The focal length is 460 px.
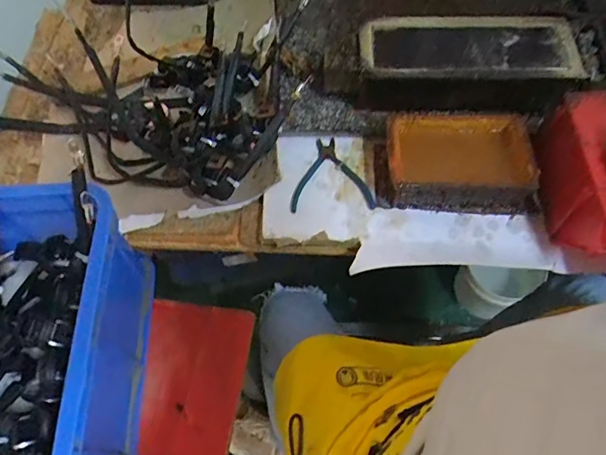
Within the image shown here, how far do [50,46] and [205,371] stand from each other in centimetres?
71.5

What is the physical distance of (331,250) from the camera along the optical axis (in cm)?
69.7

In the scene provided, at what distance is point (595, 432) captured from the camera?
0.672 ft

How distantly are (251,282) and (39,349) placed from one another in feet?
2.73

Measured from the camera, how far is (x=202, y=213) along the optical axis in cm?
73.7

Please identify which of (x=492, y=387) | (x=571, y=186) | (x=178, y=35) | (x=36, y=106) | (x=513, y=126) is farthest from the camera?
(x=178, y=35)

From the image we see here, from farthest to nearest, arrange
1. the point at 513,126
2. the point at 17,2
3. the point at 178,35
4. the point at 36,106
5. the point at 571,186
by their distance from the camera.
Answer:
the point at 17,2 → the point at 178,35 → the point at 36,106 → the point at 513,126 → the point at 571,186

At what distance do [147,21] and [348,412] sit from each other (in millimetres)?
842

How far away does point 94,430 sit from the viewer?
499mm

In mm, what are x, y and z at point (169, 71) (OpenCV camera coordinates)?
(-236, -275, 806)

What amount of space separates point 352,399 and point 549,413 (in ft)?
1.25

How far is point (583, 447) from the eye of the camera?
20.0 cm

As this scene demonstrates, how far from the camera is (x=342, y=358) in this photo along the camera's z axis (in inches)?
25.73

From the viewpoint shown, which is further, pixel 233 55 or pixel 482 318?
pixel 482 318

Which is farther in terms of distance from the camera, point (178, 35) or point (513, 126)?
point (178, 35)

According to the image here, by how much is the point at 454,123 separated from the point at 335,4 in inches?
14.00

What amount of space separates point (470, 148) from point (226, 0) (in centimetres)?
58.7

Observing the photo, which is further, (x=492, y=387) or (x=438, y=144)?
(x=438, y=144)

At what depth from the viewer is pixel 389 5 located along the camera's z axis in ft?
2.79

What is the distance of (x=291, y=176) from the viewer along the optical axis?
71.8 centimetres

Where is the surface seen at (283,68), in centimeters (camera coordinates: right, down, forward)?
(-3.6, -28.9, 83.4)

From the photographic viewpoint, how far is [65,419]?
0.45 meters

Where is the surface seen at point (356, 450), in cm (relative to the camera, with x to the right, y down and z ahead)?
(5.9, 24.4, 50.2)
